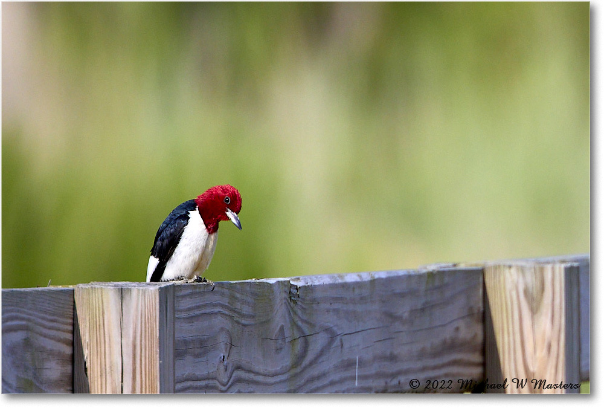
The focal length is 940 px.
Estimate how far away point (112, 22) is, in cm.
146.8
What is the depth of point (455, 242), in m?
1.55
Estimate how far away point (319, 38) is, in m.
1.54
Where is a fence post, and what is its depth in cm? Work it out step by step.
Position in the image: (533, 326)
Endpoints: (530, 263), (534, 391)
Span in the image = sqrt((534 - 530)^2 + (391 - 263)^2) = 128 px
Physical span ≈ 15.1 cm
Distance from the camera = focal length * physical span / span in the image = 940 * 15.1 / 128 = 110.9 cm
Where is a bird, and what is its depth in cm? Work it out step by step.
Position in the image: (191, 235)
Endpoints: (154, 281), (232, 187)
Span in the image = sqrt((232 - 154)^2 + (281 - 187)^2) = 122 px
Physical span ≈ 16.7 cm
Distance from the camera = focal length * physical span / span in the image = 940 * 16.7 / 122 = 128.7 cm
